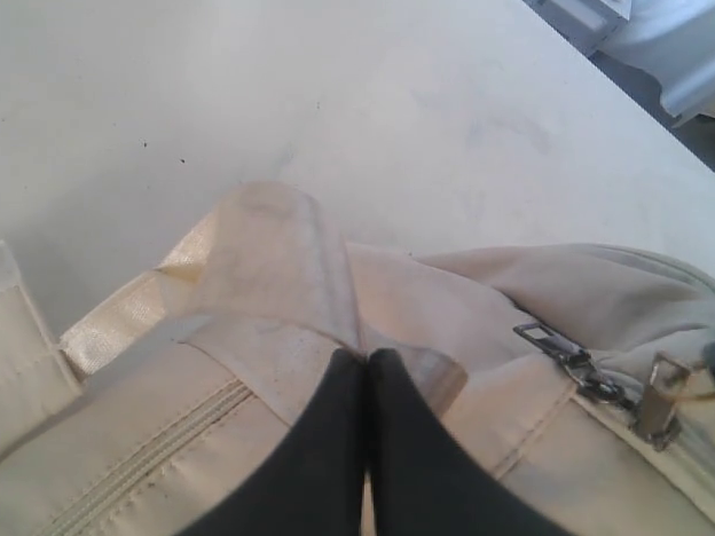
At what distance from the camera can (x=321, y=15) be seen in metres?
0.464

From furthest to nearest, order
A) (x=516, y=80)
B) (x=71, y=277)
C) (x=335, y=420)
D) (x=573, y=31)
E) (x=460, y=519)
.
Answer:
(x=573, y=31) > (x=516, y=80) > (x=71, y=277) > (x=335, y=420) > (x=460, y=519)

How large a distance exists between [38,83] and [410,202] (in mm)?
255

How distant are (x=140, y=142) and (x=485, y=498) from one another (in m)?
0.341

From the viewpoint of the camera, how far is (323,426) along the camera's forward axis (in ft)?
0.284

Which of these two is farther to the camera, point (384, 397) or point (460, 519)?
point (384, 397)

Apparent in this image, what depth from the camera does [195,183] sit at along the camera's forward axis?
358 millimetres

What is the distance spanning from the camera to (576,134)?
0.528 meters

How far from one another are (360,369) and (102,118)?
0.314 metres

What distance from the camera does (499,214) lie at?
17.66 inches

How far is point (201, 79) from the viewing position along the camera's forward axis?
1.284 feet

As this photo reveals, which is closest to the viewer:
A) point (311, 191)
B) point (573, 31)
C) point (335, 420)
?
point (335, 420)

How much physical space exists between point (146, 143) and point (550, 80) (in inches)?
15.36

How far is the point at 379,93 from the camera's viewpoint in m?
0.453

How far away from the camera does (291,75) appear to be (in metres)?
0.425

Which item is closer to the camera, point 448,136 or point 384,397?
point 384,397

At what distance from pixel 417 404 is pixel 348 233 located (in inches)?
11.72

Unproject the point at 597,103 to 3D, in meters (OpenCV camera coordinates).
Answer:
(0.241, -0.165, 0.563)

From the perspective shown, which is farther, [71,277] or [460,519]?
[71,277]

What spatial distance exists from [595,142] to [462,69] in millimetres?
147

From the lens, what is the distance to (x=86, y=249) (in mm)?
316

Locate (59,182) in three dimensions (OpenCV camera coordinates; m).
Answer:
(-0.171, -0.049, 0.325)

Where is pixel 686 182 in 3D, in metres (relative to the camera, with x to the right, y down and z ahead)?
(0.327, -0.085, 0.563)
